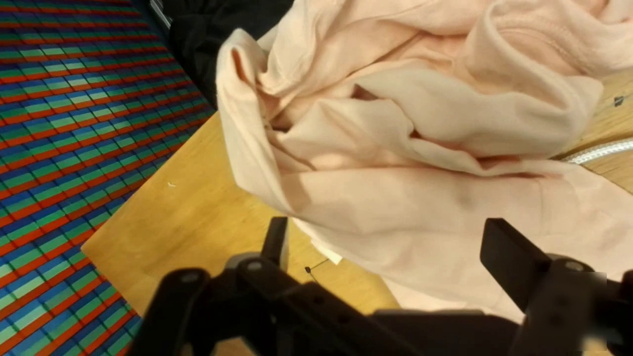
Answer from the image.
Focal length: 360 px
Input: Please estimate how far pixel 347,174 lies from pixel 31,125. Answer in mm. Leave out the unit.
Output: 733
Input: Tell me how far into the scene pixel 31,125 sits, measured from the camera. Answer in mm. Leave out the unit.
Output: 671
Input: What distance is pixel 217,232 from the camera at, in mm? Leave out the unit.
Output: 319
